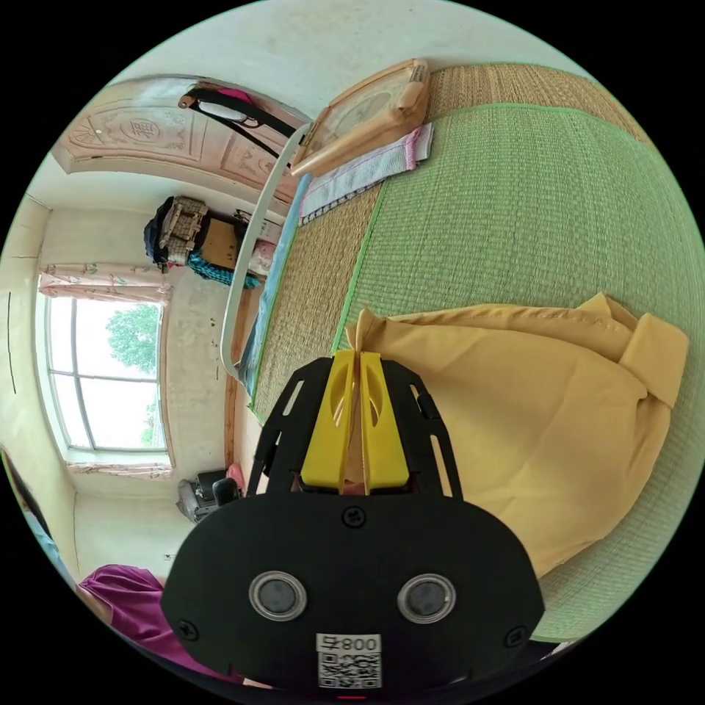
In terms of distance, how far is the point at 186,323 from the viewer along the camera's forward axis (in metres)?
2.09

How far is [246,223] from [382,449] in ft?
7.53

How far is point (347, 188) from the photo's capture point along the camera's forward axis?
34.0cm

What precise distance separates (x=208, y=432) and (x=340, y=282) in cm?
356.3

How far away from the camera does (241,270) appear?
54.6cm

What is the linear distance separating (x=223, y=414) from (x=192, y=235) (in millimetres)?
2596

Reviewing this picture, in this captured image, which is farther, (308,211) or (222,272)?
(222,272)

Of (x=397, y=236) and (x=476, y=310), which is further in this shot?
(x=397, y=236)

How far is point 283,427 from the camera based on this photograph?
0.07 meters

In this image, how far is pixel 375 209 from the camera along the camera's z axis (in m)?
0.31

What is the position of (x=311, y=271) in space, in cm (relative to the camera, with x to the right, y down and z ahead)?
(-10.1, -19.9, 43.1)

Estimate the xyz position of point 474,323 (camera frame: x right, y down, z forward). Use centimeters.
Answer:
(11.7, -3.6, 18.1)

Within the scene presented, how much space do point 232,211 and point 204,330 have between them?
1.59 meters

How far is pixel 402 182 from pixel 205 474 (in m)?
4.42

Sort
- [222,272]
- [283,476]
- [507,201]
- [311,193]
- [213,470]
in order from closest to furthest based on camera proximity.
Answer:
[283,476], [507,201], [311,193], [222,272], [213,470]

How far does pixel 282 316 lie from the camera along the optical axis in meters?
0.50

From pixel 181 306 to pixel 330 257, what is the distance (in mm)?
2714

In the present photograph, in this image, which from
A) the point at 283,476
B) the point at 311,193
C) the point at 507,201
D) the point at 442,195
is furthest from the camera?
the point at 311,193

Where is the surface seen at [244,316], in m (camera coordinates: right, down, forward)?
(-1.538, -0.606, 2.550)

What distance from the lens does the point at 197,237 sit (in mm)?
1300

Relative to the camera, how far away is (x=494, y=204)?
176 millimetres

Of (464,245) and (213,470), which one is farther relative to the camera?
(213,470)

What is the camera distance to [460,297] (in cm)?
21.4
